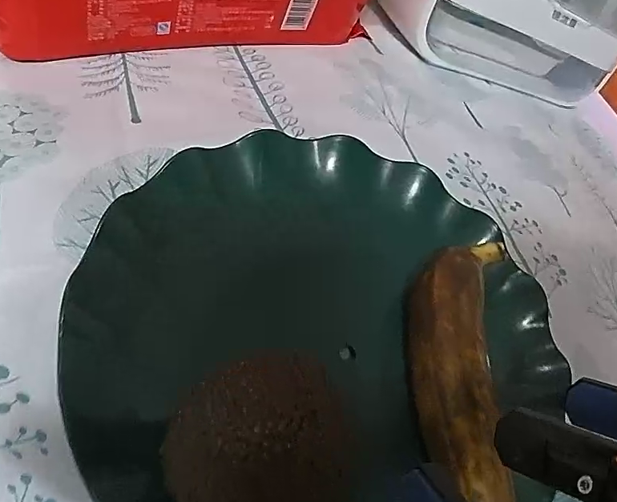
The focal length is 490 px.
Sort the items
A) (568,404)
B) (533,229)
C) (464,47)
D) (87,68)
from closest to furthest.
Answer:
(568,404) → (87,68) → (533,229) → (464,47)

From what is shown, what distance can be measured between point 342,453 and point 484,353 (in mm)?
89

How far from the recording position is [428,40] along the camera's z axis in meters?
0.403

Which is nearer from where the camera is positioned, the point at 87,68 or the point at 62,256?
the point at 62,256

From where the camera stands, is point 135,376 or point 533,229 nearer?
point 135,376

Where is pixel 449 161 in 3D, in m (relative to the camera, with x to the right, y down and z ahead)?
(0.102, -0.065, 0.341)

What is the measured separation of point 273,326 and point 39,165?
0.154 metres

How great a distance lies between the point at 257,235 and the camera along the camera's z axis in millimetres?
237

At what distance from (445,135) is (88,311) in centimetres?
28.8

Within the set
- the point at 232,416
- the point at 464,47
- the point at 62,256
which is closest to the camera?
the point at 232,416

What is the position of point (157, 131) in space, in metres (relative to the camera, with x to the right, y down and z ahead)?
(-0.085, -0.072, 0.275)

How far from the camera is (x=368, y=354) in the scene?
0.221 meters

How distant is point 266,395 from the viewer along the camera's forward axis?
142mm

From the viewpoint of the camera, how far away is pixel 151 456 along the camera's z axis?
0.158 meters

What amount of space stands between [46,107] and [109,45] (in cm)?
6.9

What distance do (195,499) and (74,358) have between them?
0.236 ft

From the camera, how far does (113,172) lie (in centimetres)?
24.8

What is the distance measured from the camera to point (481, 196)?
0.329m

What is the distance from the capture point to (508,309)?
24.9cm

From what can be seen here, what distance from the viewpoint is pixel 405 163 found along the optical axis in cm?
27.5

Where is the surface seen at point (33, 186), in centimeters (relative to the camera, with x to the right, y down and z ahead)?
(-14.1, -3.8, 22.8)

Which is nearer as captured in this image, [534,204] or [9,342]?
[9,342]

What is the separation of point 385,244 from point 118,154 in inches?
5.99
